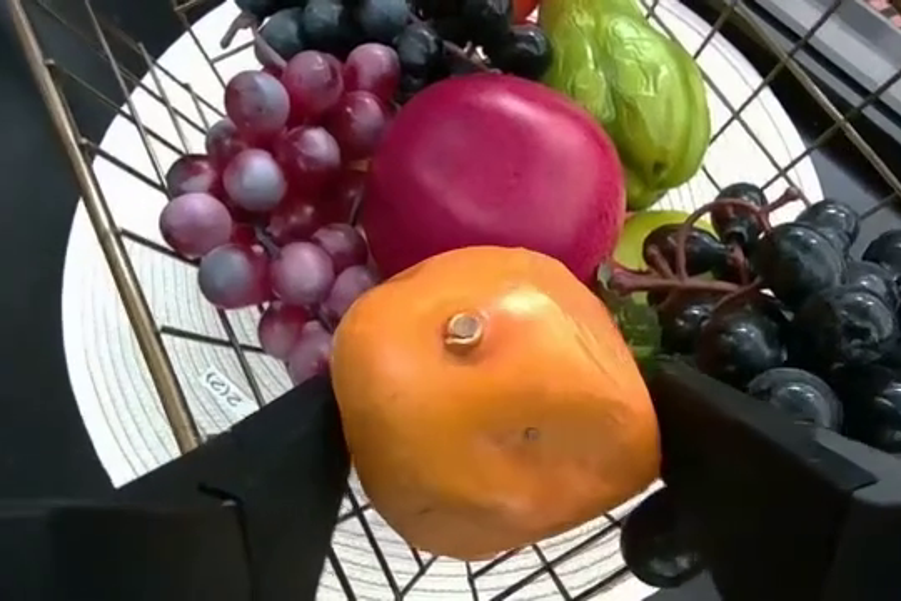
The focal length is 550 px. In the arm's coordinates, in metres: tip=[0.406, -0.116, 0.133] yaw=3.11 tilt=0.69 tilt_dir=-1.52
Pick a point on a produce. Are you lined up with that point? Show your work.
Produce: pixel (491, 393)
Going straight down, the gripper lands at: (517, 390)
Offset right in the picture ≈ -0.004 m
Offset up in the picture ≈ -0.004 m
Picture right, in the arm's axes = (cos(yaw), sin(yaw)) = (cos(3.11), sin(3.11)) = (-1.000, 0.032)
Picture up, in the arm's axes = (-sin(yaw), cos(yaw)) = (-0.032, -1.000)
Move = offset right * picture right + offset up * picture up = -0.004 * (-1.000, 0.032) + (-0.004) * (-0.032, -1.000) = (0.004, 0.004) m
Goal = tip + move = (0.406, -0.116) + (0.004, 0.004) = (0.410, -0.112) m
Length of the move = sqrt(0.004^2 + 0.004^2) = 0.006 m
Lined up (within 0.02 m)? 0.006 < 0.02, so yes
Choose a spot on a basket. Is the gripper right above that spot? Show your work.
Basket: pixel (142, 308)
Going straight down, the gripper lands at: (517, 390)
Offset right in the picture ≈ -0.091 m
Offset up in the picture ≈ 0.023 m
Picture right, in the arm's axes = (cos(yaw), sin(yaw)) = (cos(3.11), sin(3.11)) = (-1.000, 0.032)
Picture up, in the arm's axes = (-sin(yaw), cos(yaw)) = (-0.032, -1.000)
Move = offset right * picture right + offset up * picture up = -0.091 * (-1.000, 0.032) + 0.023 * (-0.032, -1.000) = (0.090, -0.026) m
Goal = tip + move = (0.406, -0.116) + (0.090, -0.026) = (0.496, -0.142) m
Length of the move = sqrt(0.090^2 + (-0.026)^2) = 0.094 m
Lined up (within 0.02 m)? 0.094 >= 0.02, so no
